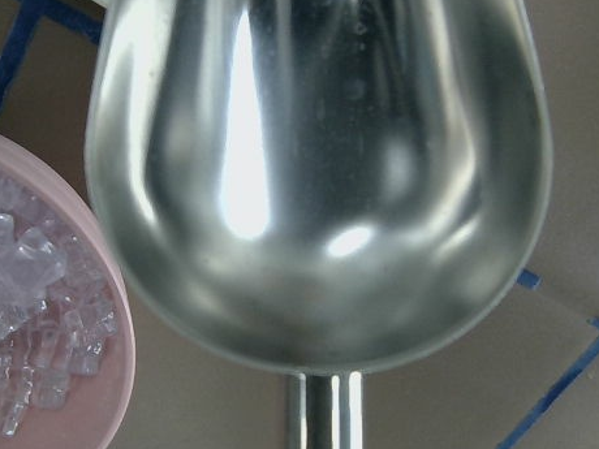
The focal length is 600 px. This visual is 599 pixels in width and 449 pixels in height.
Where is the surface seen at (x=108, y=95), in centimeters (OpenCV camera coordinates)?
(-4.5, -3.1, 14.1)

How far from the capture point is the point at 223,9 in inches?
5.90

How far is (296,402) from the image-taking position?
11.8 cm

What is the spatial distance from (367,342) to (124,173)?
65mm

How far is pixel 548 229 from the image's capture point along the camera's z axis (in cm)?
37.0

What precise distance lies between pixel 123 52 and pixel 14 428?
245mm

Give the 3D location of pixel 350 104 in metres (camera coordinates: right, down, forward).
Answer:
(0.012, -0.028, 0.144)

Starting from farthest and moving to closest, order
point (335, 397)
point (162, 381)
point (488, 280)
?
point (162, 381) > point (488, 280) > point (335, 397)

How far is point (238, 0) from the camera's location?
0.15 metres

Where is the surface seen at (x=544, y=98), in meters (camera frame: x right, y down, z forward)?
(0.120, -0.062, 0.304)

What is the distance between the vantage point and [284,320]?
123 millimetres

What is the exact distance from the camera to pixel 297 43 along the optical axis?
14.9 centimetres

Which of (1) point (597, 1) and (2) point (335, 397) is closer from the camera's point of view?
(2) point (335, 397)

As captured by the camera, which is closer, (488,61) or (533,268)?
(488,61)

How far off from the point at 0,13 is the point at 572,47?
0.29 m

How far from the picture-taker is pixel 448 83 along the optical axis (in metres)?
0.16

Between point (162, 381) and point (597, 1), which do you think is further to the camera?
point (162, 381)

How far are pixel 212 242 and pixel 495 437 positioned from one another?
374 millimetres

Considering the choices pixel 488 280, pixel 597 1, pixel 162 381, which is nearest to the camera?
pixel 488 280

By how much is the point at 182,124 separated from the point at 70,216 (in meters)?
0.11

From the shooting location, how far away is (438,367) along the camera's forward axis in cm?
39.9

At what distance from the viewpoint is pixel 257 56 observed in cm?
14.6
